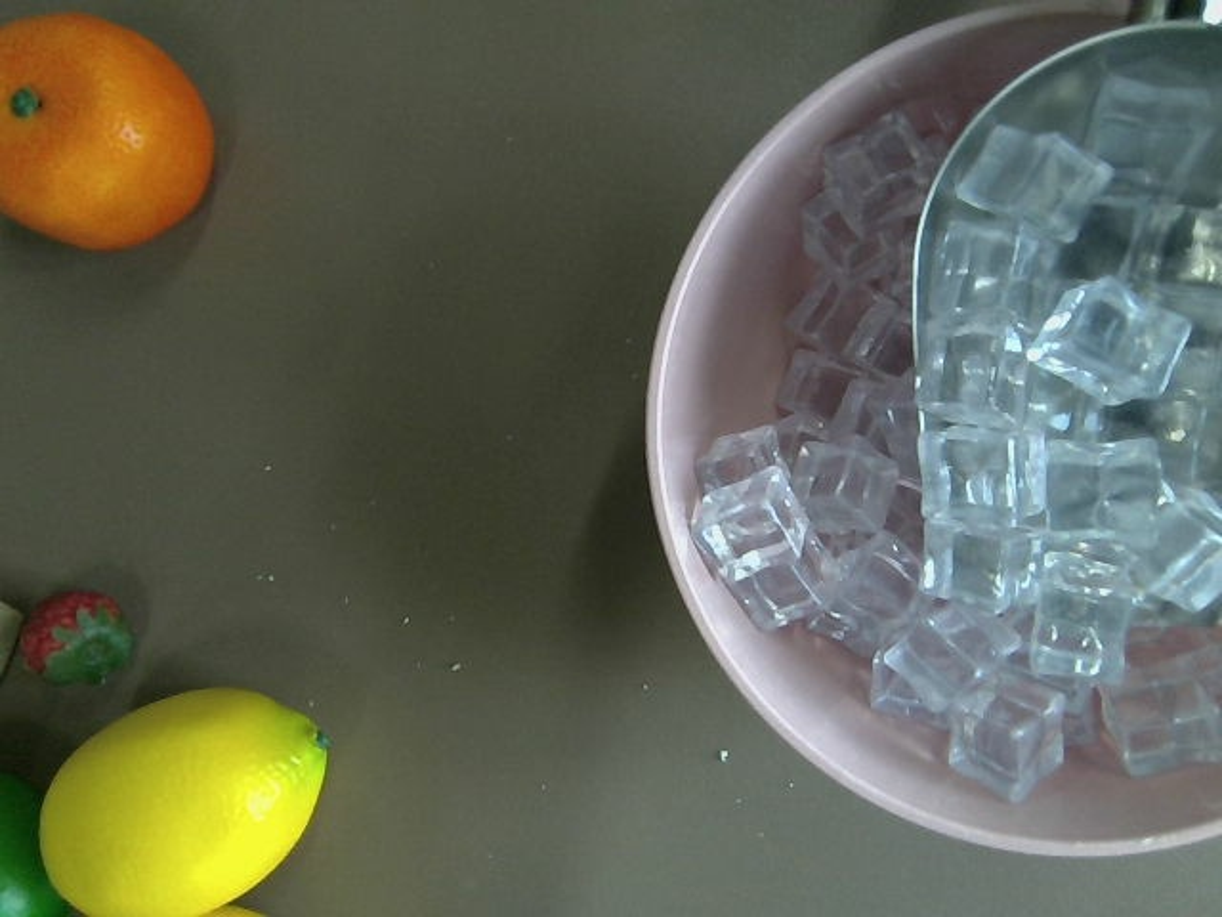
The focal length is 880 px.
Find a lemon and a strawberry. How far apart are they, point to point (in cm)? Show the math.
Lemon: at (182, 801), depth ≈ 26.2 cm
Strawberry: at (73, 637), depth ≈ 29.9 cm
Offset in the image plane ≈ 6.9 cm
Depth offset = 29.9 - 26.2 = 3.7 cm
Total distance = sqrt(offset in the image plane^2 + depth offset^2) = sqrt(6.9^2 + 3.7^2) = 7.8 cm
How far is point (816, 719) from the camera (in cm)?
23.1
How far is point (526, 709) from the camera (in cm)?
31.5
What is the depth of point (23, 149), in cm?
26.5
